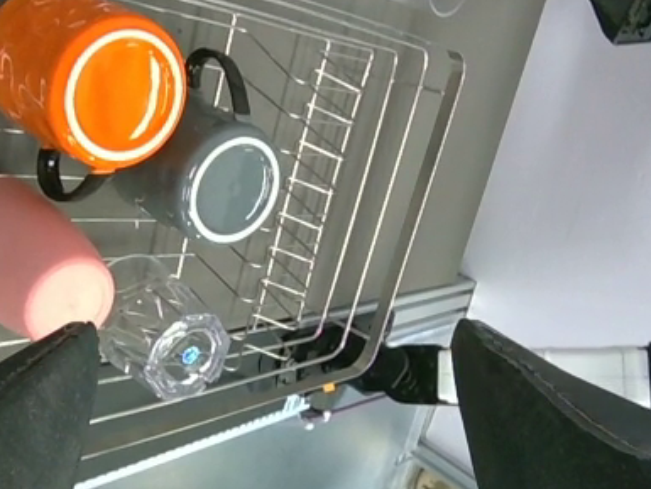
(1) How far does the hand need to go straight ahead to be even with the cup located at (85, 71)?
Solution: 19.3 cm.
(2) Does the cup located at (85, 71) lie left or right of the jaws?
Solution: Left.
